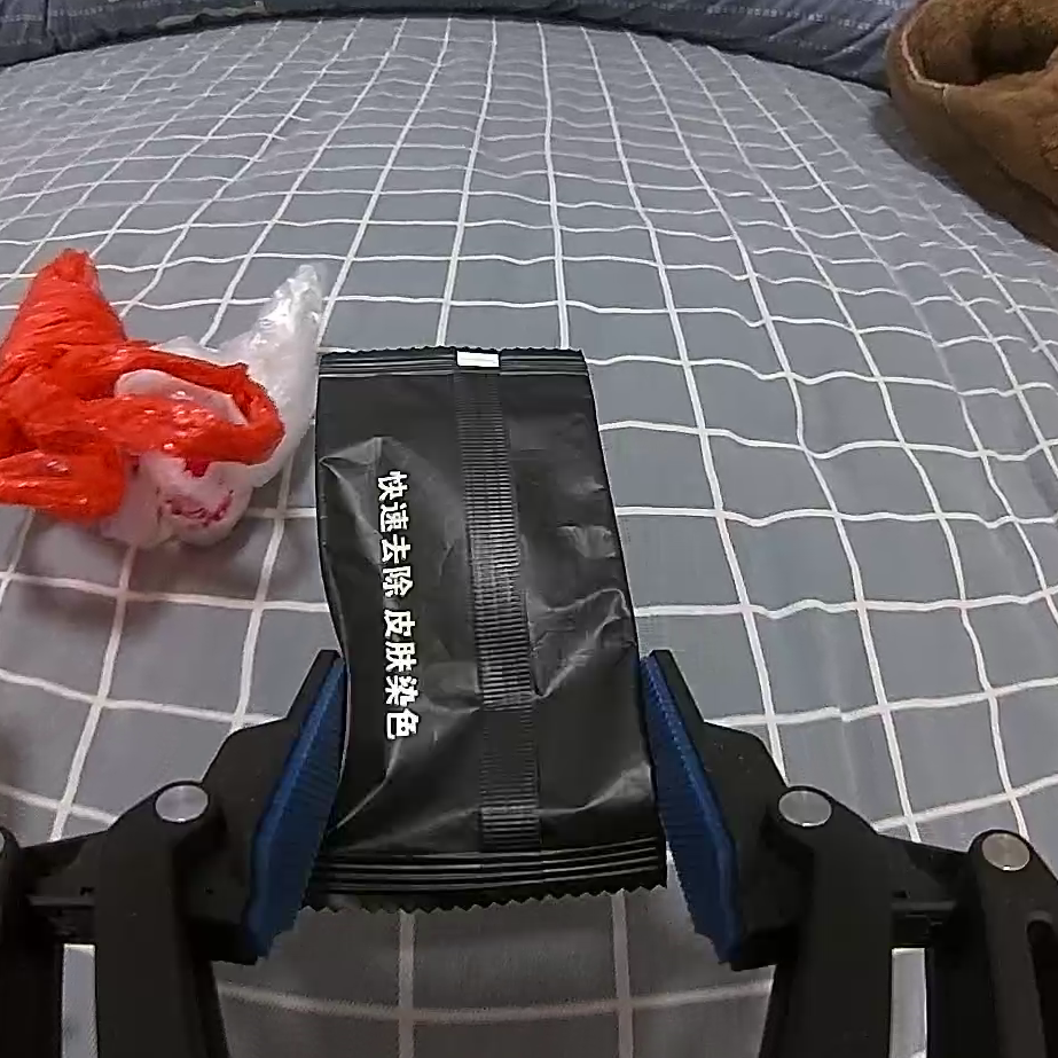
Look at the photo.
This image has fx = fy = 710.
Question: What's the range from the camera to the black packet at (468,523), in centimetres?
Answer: About 13.3 centimetres.

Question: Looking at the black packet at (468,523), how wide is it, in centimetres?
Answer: About 5.3 centimetres.

